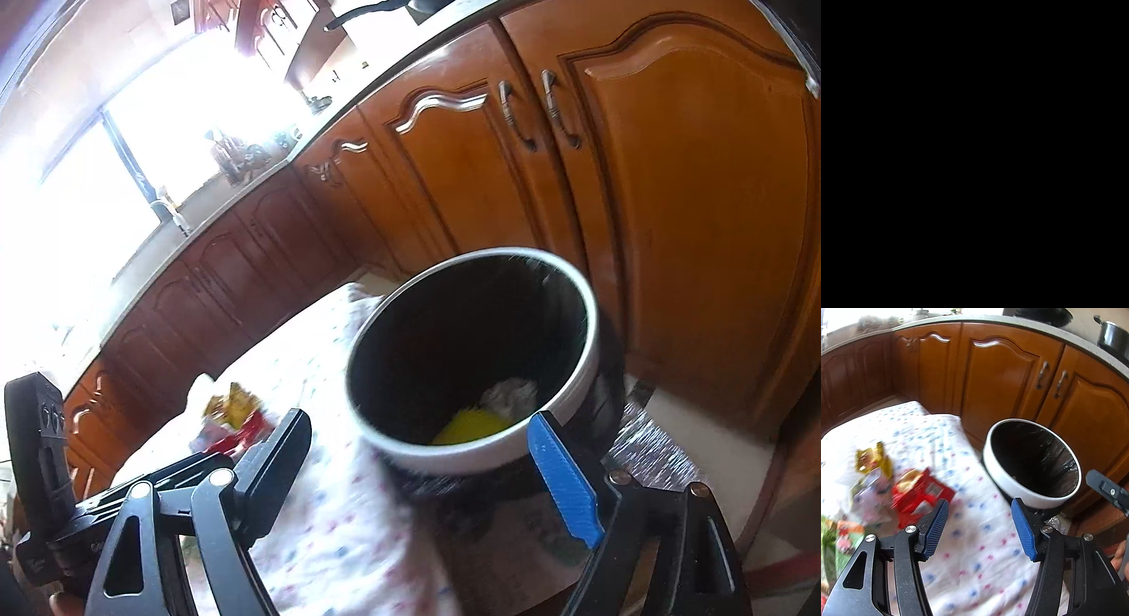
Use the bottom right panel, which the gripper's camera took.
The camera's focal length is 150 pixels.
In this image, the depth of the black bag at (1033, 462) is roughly 13.8 inches.
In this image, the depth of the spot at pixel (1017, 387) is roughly 19.2 inches.
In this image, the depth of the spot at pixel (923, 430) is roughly 10.9 inches.
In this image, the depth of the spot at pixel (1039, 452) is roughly 13.1 inches.
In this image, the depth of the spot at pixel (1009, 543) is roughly 6.4 inches.
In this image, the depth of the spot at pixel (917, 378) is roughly 33.6 inches.
